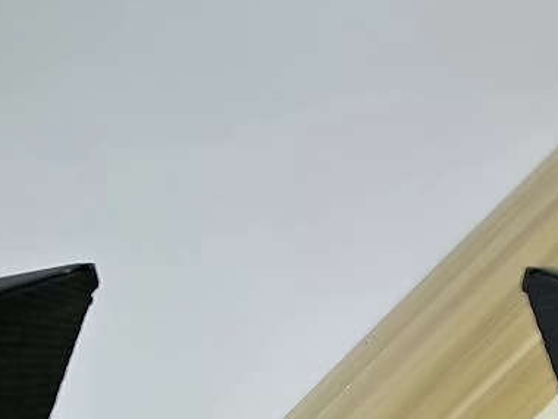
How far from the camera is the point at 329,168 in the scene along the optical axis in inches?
25.32

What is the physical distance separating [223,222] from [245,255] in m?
0.057

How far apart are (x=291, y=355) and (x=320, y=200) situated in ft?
0.756

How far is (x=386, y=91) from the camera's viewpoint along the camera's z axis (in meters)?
0.636

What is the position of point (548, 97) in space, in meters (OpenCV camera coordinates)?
(0.379, -0.157, 0.612)

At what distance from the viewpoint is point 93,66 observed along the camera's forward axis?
63.8 centimetres

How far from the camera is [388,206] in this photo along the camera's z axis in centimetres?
63.5

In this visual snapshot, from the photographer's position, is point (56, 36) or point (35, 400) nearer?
point (35, 400)

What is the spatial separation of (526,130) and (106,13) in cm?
61.0

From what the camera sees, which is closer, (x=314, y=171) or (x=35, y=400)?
(x=35, y=400)

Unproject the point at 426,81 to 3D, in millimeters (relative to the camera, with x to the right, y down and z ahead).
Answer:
(211, -182, 630)

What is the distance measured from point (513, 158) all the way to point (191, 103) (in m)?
0.461

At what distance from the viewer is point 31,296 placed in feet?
0.250

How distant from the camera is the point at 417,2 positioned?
0.631 metres

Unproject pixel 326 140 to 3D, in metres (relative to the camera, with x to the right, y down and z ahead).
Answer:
(0.070, -0.100, 0.643)

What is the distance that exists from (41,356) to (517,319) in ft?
1.245

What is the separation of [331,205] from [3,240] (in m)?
0.458

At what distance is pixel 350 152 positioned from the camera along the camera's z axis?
0.640 meters

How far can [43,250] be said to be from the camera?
0.638 meters

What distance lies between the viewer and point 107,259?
0.640 metres
